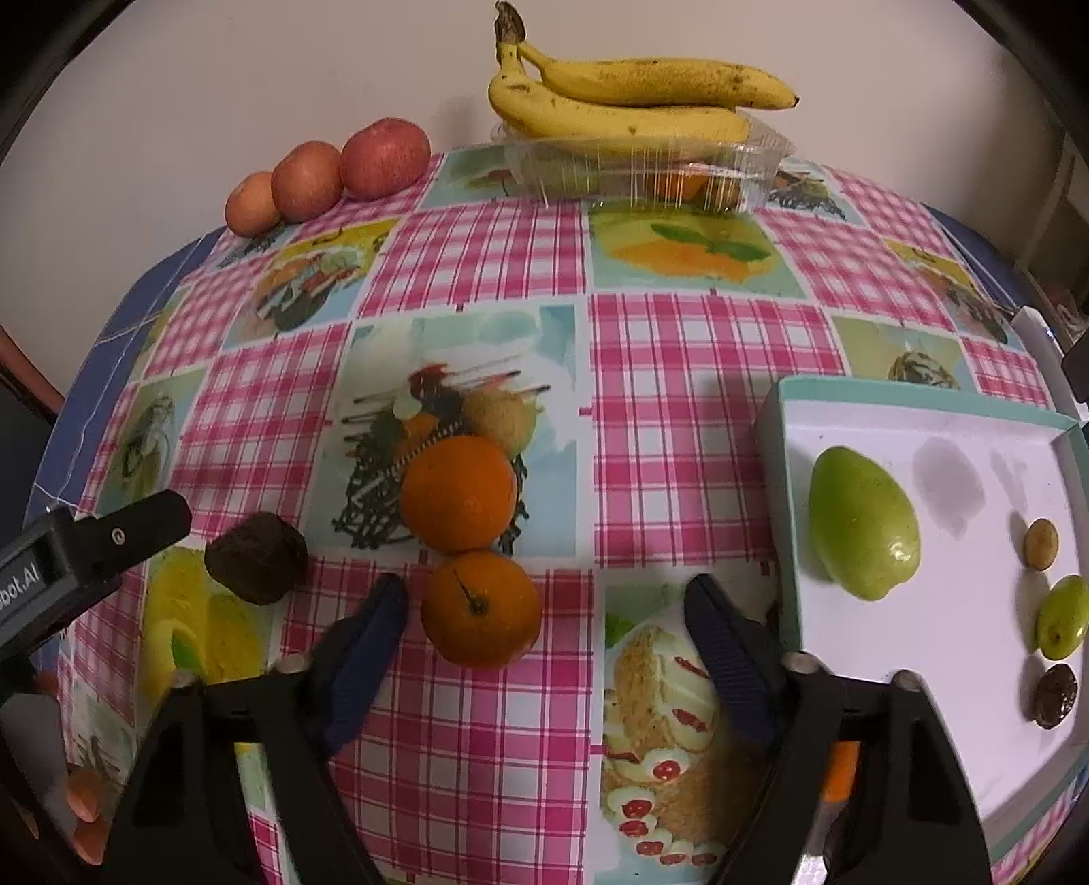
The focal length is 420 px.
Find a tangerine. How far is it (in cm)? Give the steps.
Position in the image: (459, 489)
Edges: (400, 505), (516, 482)
Apparent size = √((516 - 400)² + (505 - 482)²) = 118 px
Actual size ≈ 3.8 cm
Depth = focal length · actual size / apparent size = 420 · 3.8 / 118 = 13.5 cm
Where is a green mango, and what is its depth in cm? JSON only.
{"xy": [864, 527], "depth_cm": 9.9}
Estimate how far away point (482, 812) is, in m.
0.104
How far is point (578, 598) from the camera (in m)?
0.135
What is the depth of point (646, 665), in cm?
12.3
